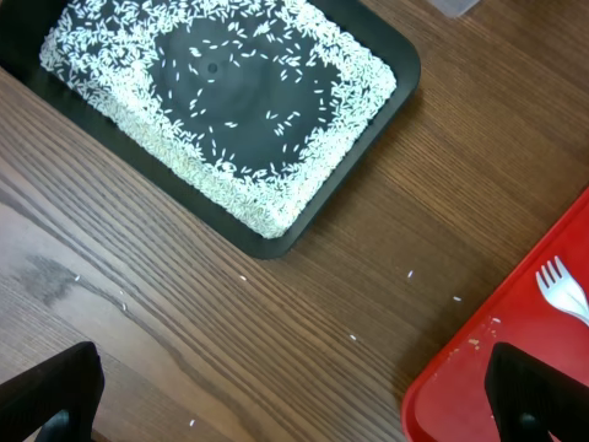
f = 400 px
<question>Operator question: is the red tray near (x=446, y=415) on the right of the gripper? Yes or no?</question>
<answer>yes</answer>
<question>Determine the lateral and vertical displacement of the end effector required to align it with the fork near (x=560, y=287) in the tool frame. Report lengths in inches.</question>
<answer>Move the gripper 8.3 inches right and 4.5 inches down.</answer>
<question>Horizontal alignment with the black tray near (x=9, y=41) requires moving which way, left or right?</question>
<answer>The answer is left.</answer>
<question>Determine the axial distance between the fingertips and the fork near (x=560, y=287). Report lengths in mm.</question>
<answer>191 millimeters from the fingertips.</answer>
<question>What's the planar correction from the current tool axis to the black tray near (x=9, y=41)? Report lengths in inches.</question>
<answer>Shift 8.5 inches left and 2.5 inches up.</answer>
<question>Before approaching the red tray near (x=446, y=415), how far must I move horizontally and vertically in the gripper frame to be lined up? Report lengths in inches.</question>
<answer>Shift 5.1 inches right and 9.0 inches down.</answer>
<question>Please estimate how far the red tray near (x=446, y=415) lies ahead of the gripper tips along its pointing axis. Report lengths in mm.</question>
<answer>164 millimeters or so.</answer>
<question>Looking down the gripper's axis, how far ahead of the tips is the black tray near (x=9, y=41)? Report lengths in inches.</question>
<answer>10.0 inches along the approach axis.</answer>
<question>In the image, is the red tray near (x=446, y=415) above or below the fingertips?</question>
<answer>The red tray near (x=446, y=415) appears below the fingertips in the image.</answer>
